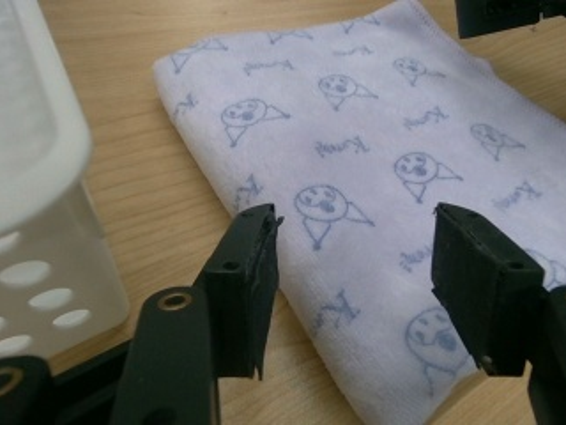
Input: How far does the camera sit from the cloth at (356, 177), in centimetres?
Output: 15.6 centimetres
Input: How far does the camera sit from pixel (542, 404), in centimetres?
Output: 6.3 centimetres
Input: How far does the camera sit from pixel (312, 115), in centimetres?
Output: 17.2 centimetres
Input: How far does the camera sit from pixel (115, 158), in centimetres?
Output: 18.3 centimetres
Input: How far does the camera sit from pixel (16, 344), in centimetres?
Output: 11.3 centimetres
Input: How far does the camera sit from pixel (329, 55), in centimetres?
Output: 20.9 centimetres
